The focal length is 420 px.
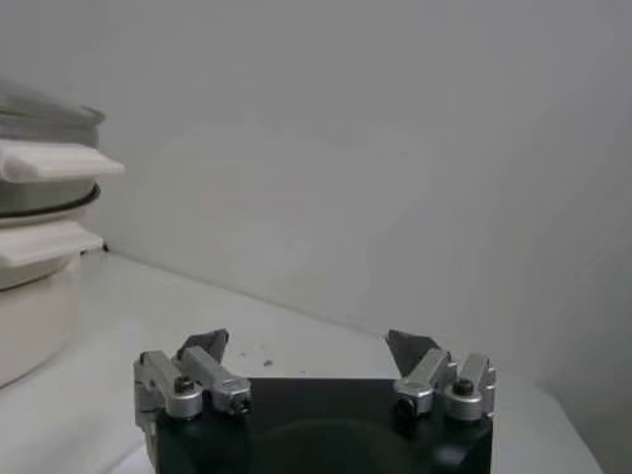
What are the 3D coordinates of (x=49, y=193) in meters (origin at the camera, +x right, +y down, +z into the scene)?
(-0.197, -0.032, 0.298)

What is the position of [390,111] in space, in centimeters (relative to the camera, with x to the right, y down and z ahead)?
(9.0, -15.3, 52.3)

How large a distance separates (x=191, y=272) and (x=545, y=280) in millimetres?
472

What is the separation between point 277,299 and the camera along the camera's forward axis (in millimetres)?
599

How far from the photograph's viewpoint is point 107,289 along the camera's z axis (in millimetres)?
525

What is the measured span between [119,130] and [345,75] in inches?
13.45

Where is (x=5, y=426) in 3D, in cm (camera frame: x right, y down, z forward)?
(-22.4, 13.7, 28.7)

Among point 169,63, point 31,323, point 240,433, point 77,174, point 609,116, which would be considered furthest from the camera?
point 169,63

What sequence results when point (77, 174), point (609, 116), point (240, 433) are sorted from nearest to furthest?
point (240, 433), point (77, 174), point (609, 116)

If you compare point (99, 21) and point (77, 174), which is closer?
point (77, 174)

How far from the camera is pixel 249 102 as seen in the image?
22.02 inches

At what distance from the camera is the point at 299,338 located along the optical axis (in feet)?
1.710

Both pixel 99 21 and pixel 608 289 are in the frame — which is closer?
pixel 608 289

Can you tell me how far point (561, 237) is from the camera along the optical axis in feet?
1.672

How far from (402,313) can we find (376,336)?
0.156ft

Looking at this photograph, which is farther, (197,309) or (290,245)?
(290,245)

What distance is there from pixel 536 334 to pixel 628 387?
0.393ft

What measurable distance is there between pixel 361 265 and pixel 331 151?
6.11 inches

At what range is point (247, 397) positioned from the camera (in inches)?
5.63

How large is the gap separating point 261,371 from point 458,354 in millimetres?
275

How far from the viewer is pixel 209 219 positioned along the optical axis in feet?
1.968

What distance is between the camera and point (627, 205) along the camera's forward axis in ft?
1.606

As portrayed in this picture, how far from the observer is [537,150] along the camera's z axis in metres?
0.497
